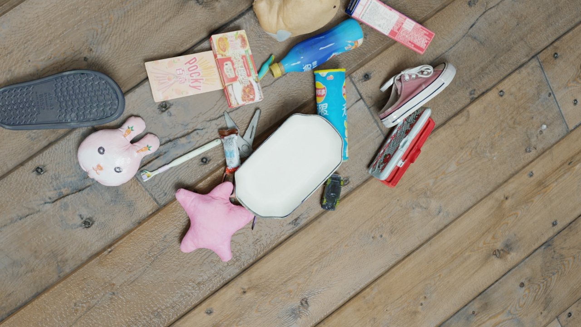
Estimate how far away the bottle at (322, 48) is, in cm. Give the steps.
Edge pixels: (270, 72), (361, 28)
Physical size parallel to the image plane ≈ 22.4 cm
Apparent size = sqrt((361 - 270)^2 + (72 - 28)^2) = 101 px
Focal length ≈ 420 px
Distance from the camera = focal length * physical size / apparent size = 420 * 22.4 / 101 = 93.1 cm
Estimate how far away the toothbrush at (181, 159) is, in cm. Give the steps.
Edge pixels: (141, 177), (219, 138)
Physical size parallel to the image plane ≈ 19.5 cm
Apparent size = sqrt((219 - 141)^2 + (177 - 138)^2) = 87 px
Distance from the camera = focal length * physical size / apparent size = 420 * 19.5 / 87 = 94.1 cm
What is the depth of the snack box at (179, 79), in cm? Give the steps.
Edge pixels: (149, 82), (217, 68)
Physical size parallel to the image plane ≈ 15.0 cm
Apparent size = sqrt((217 - 149)^2 + (82 - 68)^2) = 69 px
Distance from the camera = focal length * physical size / apparent size = 420 * 15.0 / 69 = 91.3 cm
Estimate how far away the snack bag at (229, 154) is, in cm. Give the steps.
Edge pixels: (225, 129), (232, 173)
Physical size parallel to the image plane ≈ 9.9 cm
Apparent size = sqrt((232 - 225)^2 + (173 - 129)^2) = 45 px
Distance from the camera = focal length * physical size / apparent size = 420 * 9.9 / 45 = 92.4 cm
